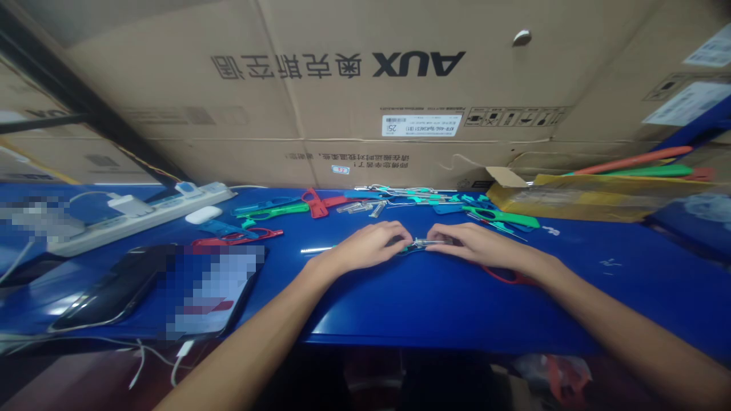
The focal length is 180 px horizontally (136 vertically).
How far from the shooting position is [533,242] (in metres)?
0.352

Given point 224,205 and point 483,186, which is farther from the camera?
point 483,186

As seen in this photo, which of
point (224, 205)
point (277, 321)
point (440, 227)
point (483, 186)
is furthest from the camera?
point (483, 186)

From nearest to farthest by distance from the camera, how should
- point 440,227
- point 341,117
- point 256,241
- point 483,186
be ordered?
point 440,227 < point 256,241 < point 483,186 < point 341,117

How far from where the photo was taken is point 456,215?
0.412 metres

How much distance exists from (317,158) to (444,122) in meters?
0.285

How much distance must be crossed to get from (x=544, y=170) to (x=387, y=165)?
370 mm

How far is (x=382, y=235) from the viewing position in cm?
26.6

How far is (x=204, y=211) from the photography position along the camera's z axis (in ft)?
1.330

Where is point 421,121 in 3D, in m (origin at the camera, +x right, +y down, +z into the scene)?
(0.093, -0.209, 0.344)

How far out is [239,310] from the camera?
24.4 cm

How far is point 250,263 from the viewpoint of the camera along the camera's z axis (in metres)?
0.308

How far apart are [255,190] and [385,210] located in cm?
36.3

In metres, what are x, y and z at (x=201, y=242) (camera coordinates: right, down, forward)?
(-0.319, 0.092, 0.344)

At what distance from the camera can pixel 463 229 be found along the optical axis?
0.878 ft

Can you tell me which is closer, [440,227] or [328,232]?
[440,227]

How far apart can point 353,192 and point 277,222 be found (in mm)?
196

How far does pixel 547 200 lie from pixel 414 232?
28.3cm

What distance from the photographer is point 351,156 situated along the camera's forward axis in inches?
16.53

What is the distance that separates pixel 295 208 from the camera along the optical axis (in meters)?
0.424

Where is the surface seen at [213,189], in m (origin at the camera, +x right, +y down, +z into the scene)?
(-0.388, -0.051, 0.451)

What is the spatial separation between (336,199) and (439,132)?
0.294 meters
